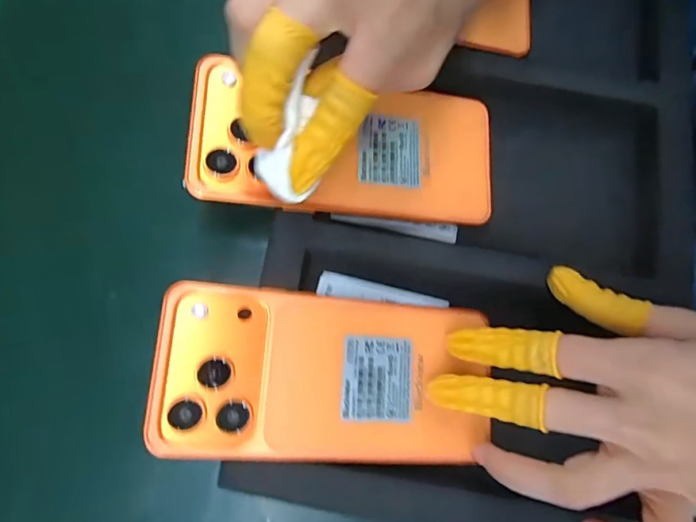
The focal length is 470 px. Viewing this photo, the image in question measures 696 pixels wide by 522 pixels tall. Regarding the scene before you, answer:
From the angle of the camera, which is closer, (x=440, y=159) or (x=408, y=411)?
(x=408, y=411)

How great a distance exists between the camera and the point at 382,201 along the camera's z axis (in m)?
0.250

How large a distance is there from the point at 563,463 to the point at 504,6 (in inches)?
9.98

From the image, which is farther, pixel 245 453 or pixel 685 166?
pixel 685 166

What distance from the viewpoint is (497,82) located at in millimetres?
274

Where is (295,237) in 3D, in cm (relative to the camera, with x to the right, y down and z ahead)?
(-2.7, -1.2, 24.8)

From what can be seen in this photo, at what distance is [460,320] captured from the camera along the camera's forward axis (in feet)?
0.809

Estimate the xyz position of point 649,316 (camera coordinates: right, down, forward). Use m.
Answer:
(0.136, 0.025, 0.214)

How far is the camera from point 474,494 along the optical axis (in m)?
0.222

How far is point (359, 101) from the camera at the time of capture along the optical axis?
0.182 meters

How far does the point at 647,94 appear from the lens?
0.266m

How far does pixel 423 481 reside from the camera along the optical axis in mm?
224

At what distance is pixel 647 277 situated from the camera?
0.248m

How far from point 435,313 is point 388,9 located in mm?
145

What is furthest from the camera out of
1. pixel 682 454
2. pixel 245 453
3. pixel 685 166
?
pixel 685 166

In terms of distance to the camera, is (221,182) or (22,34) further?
(22,34)

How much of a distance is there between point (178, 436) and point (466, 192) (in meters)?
0.190

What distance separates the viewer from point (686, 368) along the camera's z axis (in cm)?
17.6

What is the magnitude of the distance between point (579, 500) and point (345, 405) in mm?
104

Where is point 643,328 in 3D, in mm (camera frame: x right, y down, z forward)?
(132, 30, 212)

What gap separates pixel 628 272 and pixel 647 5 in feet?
0.604

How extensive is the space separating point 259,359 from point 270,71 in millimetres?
127

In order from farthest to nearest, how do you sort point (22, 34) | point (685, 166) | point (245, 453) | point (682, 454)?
point (22, 34) → point (685, 166) → point (245, 453) → point (682, 454)
